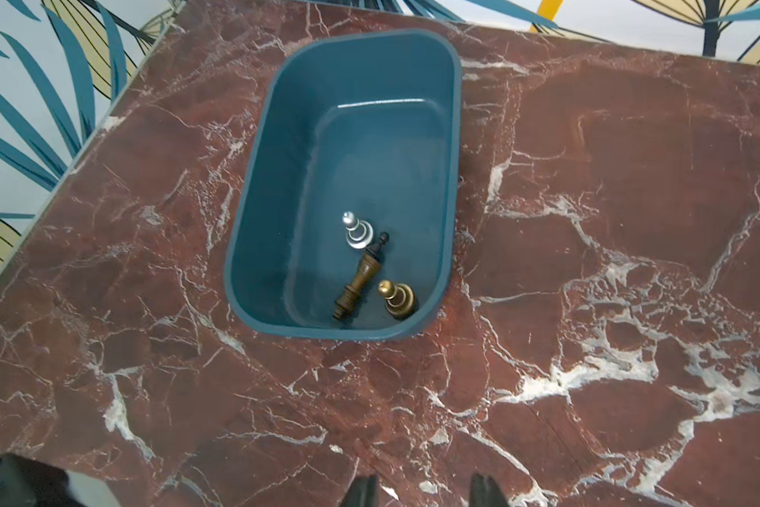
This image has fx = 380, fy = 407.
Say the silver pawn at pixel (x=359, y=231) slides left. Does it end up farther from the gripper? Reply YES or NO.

YES.

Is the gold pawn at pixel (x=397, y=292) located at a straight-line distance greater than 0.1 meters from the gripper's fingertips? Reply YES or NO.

YES.

